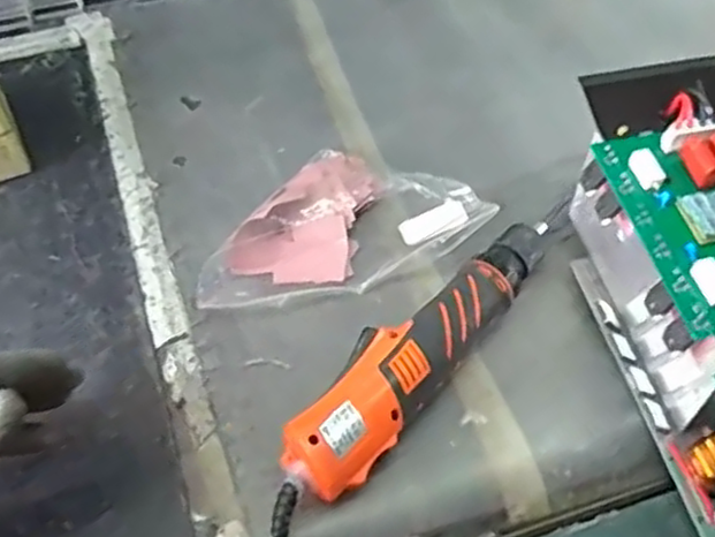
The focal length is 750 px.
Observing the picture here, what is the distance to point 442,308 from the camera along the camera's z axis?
467mm

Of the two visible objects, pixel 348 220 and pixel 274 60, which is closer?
pixel 348 220

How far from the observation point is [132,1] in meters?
0.745

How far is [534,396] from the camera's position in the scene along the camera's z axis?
0.473 metres

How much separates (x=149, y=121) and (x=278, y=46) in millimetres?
135

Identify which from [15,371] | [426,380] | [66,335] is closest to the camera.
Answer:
[15,371]

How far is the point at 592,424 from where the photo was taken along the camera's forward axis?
0.463m

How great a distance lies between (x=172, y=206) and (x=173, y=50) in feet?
0.656

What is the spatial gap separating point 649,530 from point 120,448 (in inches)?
12.36

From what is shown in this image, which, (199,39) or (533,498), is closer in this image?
(533,498)

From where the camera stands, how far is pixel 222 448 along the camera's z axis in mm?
455

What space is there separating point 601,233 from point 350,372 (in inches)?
8.32

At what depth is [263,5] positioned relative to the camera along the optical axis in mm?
731

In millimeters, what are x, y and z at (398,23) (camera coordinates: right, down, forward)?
(39, -233, 716)

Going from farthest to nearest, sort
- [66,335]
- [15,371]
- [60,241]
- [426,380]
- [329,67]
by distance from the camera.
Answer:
[329,67]
[60,241]
[66,335]
[426,380]
[15,371]

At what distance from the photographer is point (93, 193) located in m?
0.586

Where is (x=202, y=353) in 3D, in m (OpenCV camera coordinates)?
(-0.102, 0.056, 0.498)

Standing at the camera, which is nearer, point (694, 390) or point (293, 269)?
point (694, 390)

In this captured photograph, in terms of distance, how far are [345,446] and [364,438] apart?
0.45 inches

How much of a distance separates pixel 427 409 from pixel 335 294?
10.7cm

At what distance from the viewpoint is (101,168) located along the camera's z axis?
0.603m

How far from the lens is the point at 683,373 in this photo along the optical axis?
1.483ft

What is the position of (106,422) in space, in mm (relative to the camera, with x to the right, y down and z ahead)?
(-156, 95, 470)
